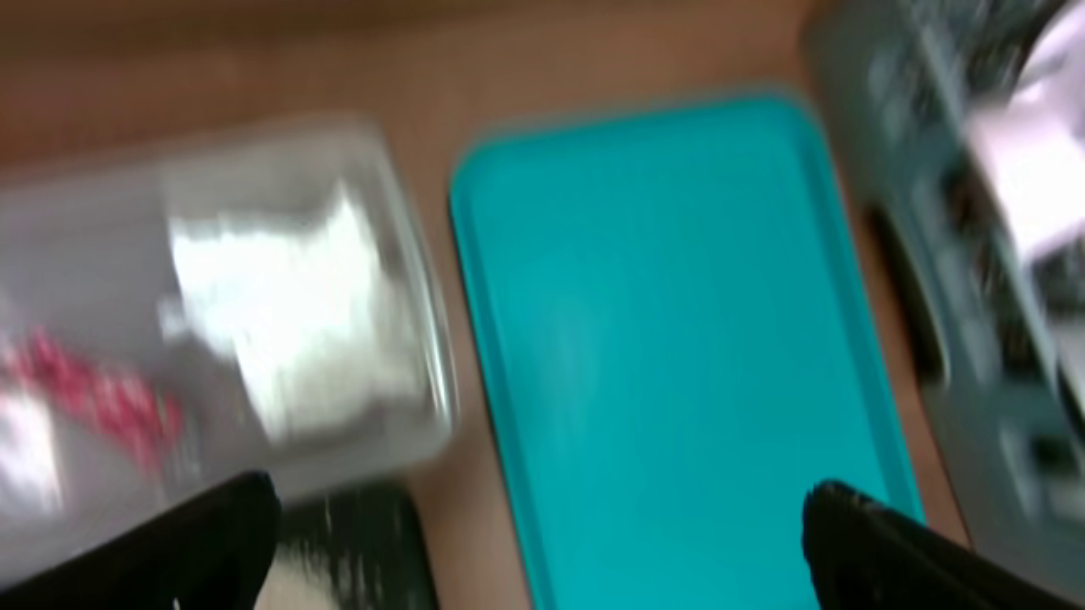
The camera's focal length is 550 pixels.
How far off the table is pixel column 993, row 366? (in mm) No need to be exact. 64
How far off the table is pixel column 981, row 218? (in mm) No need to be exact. 92
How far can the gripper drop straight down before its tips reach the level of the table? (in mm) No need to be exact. 310
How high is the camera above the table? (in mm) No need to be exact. 408
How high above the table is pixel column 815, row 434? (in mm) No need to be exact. 0
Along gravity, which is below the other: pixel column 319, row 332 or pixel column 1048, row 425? pixel column 319, row 332
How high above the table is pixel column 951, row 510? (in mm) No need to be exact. 0
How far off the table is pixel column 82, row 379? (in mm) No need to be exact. 22
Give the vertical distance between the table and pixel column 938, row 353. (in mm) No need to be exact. 28
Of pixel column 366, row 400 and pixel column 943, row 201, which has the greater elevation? pixel column 943, row 201
